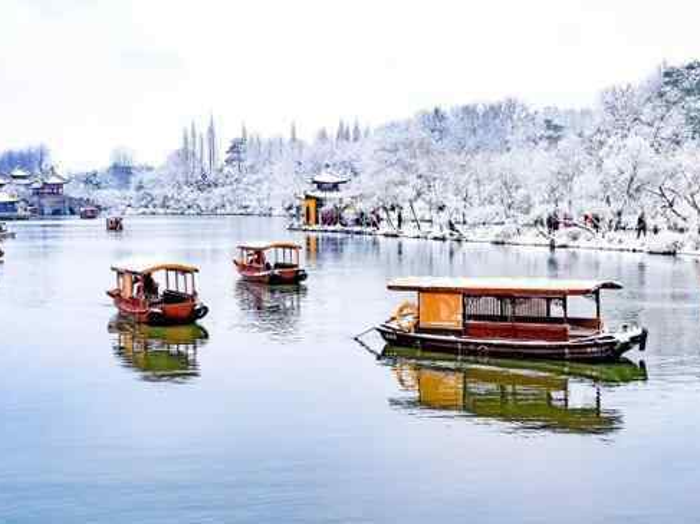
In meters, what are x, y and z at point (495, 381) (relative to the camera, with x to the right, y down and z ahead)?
(3.99, 3.28, 24.59)

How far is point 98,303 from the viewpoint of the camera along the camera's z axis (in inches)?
1640

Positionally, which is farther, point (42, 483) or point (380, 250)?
point (380, 250)

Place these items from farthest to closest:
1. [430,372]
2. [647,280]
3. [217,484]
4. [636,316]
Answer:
[647,280] > [636,316] > [430,372] > [217,484]

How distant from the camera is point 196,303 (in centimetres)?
3449

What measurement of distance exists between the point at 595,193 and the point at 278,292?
4230 cm

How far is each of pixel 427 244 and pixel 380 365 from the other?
53262 millimetres

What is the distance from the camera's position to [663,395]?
886 inches

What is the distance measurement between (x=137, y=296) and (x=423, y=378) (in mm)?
15689

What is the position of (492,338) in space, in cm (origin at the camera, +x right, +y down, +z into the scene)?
(440, 236, 2768)

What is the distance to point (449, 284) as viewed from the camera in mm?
28755

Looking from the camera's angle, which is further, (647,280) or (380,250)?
(380,250)

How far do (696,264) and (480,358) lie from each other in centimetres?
3402

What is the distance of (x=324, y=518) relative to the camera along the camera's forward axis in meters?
14.8

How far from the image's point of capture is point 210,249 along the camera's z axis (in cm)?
7693

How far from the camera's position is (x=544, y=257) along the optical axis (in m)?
63.8

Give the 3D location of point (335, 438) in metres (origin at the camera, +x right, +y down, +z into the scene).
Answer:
(-0.30, 3.77, 19.19)

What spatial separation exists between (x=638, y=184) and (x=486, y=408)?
57193mm

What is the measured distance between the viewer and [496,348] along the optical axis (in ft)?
89.0

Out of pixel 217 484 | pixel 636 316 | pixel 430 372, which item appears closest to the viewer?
pixel 217 484

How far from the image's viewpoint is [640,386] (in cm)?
2359

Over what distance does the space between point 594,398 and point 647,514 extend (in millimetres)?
8034

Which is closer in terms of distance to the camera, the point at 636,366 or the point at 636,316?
the point at 636,366
